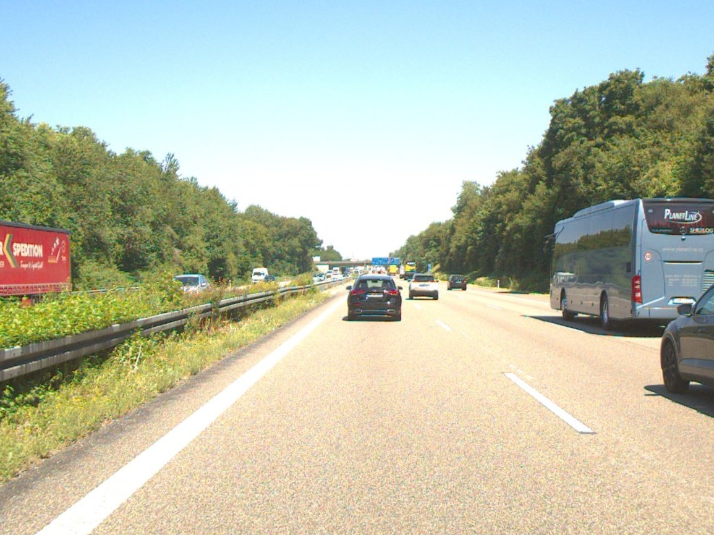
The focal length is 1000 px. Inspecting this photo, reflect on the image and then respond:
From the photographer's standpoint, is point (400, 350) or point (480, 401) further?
point (400, 350)

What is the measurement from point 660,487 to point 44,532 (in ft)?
14.0

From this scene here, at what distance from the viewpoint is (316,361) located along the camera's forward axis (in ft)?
57.7

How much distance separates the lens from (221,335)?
22.2 meters

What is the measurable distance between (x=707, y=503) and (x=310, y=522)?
8.73 feet

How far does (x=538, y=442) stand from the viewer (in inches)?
359

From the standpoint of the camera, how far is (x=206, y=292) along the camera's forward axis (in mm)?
24853

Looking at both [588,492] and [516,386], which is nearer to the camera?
[588,492]

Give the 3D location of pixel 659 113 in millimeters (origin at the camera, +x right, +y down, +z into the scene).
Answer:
(20792, -10078, 67848)

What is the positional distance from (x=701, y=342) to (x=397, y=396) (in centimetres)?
383

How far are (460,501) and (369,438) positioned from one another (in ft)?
8.95

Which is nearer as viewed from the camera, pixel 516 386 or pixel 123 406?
pixel 123 406

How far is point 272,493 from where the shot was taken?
6.98 metres

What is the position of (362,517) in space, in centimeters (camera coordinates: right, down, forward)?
(4, 151, 635)

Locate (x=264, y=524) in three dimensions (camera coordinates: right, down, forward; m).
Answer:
(-0.56, 1.50, 6.11)

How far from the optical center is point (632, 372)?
15.7 metres

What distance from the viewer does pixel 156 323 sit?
1774 cm

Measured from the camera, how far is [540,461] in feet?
27.2

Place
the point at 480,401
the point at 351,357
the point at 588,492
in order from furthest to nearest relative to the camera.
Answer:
the point at 351,357 > the point at 480,401 > the point at 588,492

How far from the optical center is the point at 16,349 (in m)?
10.1

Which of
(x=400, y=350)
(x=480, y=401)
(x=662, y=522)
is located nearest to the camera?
(x=662, y=522)

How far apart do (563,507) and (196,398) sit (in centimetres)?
664

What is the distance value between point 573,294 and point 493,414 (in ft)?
76.3
